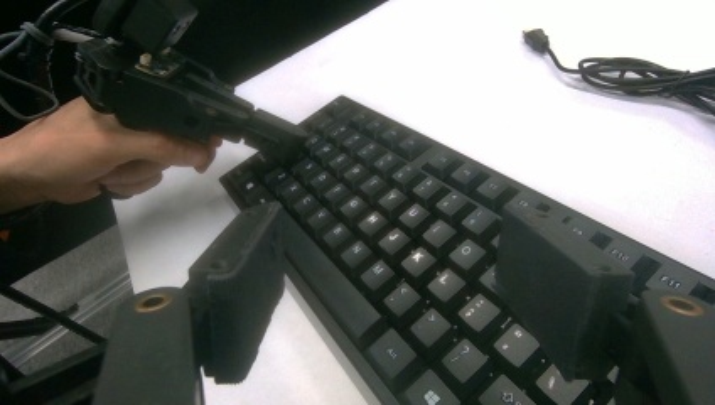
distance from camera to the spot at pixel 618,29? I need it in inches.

12.2

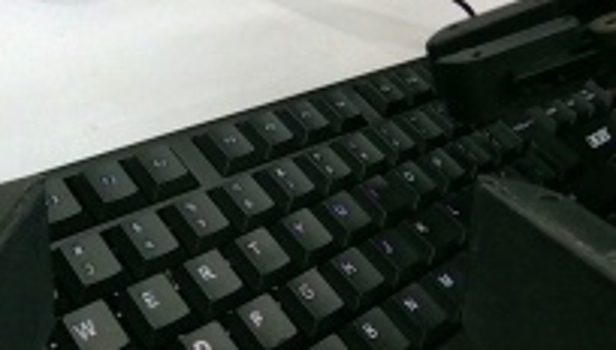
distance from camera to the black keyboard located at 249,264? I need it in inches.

7.5

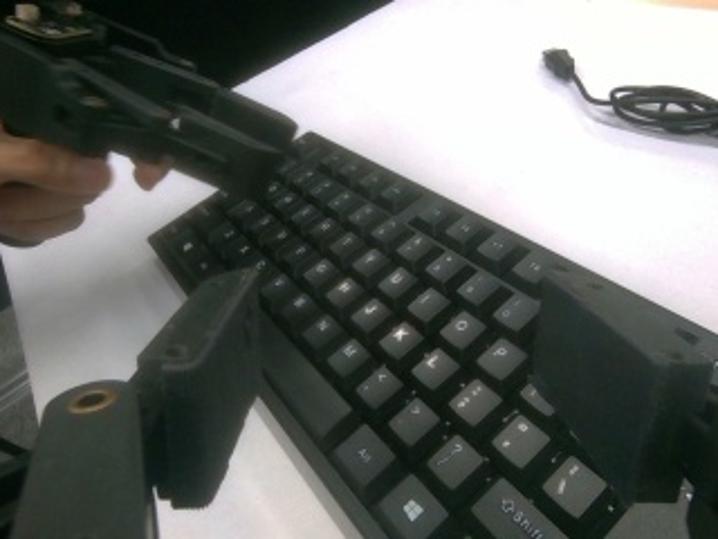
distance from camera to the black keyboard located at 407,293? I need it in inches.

8.1

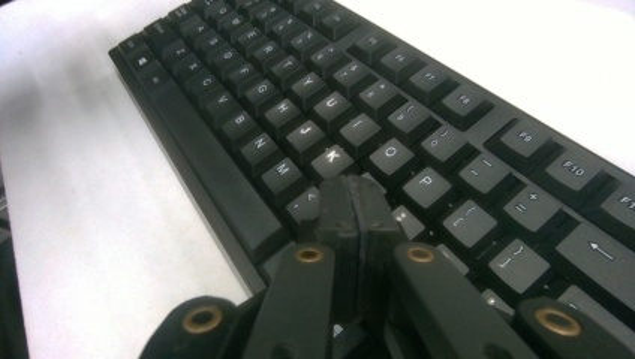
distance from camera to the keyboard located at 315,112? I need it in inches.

5.9

